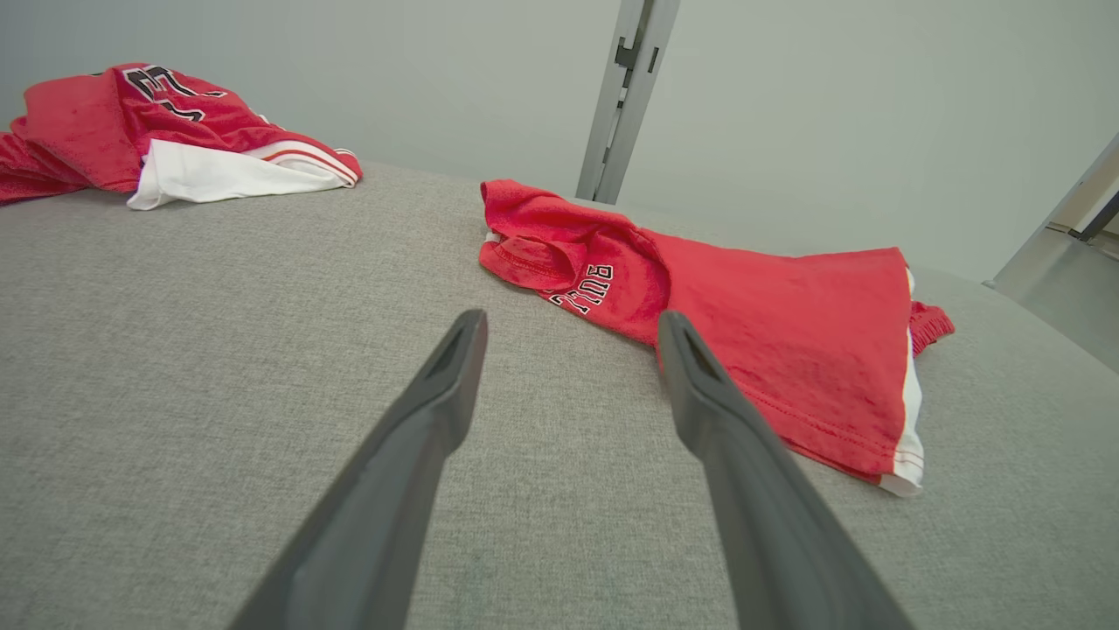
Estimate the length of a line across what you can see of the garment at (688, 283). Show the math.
Real size ≈ 28.7 cm
Edges: (483, 197), (916, 380)
Size in pixels = √((916 - 483)² + (380 - 197)²) = 470 px
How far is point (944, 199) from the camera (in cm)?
81.5
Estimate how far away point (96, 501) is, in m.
0.141
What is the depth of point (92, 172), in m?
0.258
